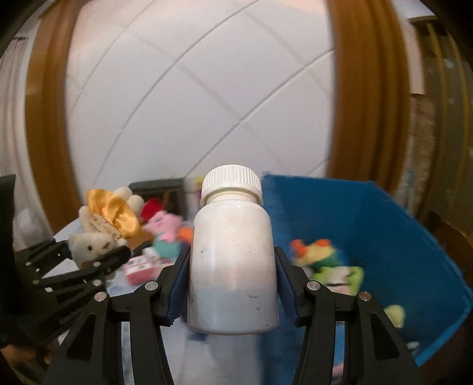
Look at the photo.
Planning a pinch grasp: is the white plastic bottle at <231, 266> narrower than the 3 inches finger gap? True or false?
True
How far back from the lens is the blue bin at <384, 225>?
Approx. 41 centimetres
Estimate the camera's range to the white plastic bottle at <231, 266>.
Approx. 8 centimetres
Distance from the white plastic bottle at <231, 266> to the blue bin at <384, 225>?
Approx. 56 centimetres
